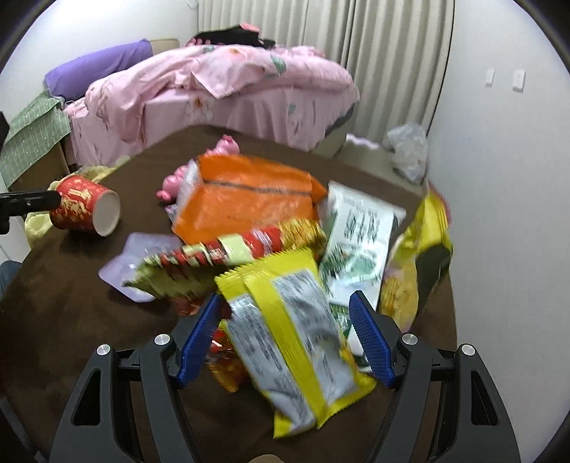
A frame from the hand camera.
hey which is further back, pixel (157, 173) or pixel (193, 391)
That would be pixel (157, 173).

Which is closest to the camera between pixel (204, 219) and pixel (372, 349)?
It's pixel (372, 349).

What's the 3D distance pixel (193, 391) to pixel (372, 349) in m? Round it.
approx 0.13 m

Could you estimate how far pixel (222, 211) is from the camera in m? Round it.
Roughly 0.18 m from the viewpoint.

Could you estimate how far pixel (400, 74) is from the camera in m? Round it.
Estimated at 1.34 m.

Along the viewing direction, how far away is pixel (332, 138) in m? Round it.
Approximately 1.14 m.

